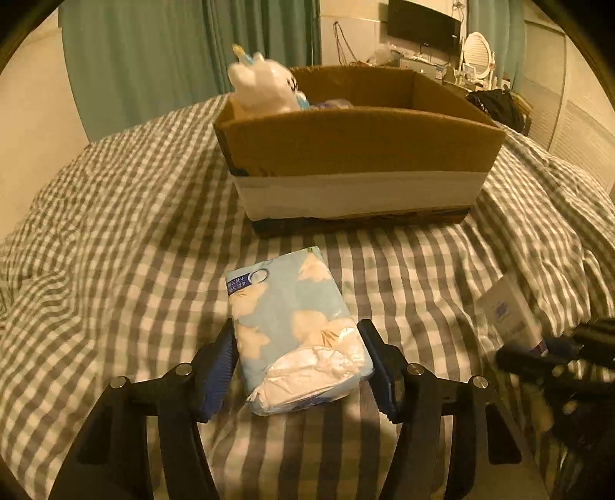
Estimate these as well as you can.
Depth-wise, the open cardboard box near (358, 154) or the light blue tissue pack near (285, 299): which comes first? Answer: I'd say the light blue tissue pack.
Depth-wise, the checked bedspread near (115, 230) or the white plush toy near (261, 84): which comes first? Answer: I'd say the white plush toy.
Depth-wise, the spot at (275, 152) or the spot at (478, 266): which comes first? Answer: I'd say the spot at (275, 152).
Depth-wise, the spot at (252, 458) or the spot at (497, 248): which comes first? Answer: I'd say the spot at (252, 458).
Depth-wise, the spot at (426, 389) or the spot at (121, 288): which comes first? Answer: I'd say the spot at (426, 389).
What depth would a depth sensor at the camera report for the spot at (379, 88)? Round it. Answer: 9 in or so.
What is the true 3D distance from the light blue tissue pack near (285, 299) to the white plush toy near (261, 84)? Round it. Answer: Just about 5 in.
